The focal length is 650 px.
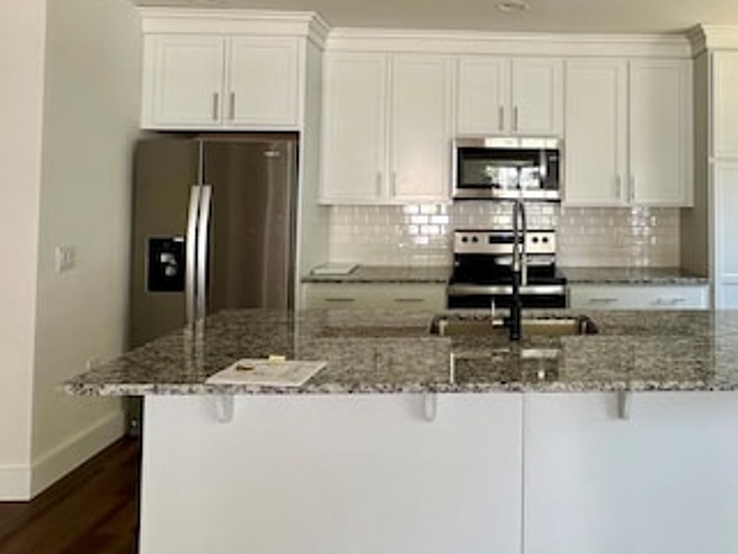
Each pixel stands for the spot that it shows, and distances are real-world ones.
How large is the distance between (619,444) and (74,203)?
9.23ft

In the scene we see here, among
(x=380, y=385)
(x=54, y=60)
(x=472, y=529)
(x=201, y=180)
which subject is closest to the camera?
(x=380, y=385)

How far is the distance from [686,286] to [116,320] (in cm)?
326

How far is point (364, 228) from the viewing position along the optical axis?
4.59 metres

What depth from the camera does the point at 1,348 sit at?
3401 mm

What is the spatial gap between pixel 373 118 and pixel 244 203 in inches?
38.5

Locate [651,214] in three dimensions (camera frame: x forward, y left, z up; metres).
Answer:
(4.25, -1.98, 0.42)

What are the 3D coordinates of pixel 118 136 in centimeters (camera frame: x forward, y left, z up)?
(390, 133, 81)

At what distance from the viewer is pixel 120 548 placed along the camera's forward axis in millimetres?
2941

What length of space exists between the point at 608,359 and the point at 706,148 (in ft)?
7.72

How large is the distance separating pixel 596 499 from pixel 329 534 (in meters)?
0.87

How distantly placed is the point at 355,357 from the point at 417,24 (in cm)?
249

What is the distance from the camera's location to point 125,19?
3830 mm

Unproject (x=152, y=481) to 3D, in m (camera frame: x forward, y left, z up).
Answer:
(2.39, 0.64, -0.62)

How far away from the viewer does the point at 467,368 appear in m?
1.99

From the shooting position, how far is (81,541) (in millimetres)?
3036

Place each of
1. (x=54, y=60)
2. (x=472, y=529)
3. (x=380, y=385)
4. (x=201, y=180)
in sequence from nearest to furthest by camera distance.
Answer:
(x=380, y=385)
(x=472, y=529)
(x=54, y=60)
(x=201, y=180)

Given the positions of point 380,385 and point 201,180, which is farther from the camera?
point 201,180

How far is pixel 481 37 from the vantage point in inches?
157

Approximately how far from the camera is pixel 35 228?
131 inches

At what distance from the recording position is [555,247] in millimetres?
4224

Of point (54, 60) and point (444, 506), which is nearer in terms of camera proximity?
point (444, 506)

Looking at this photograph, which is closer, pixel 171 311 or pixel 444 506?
pixel 444 506
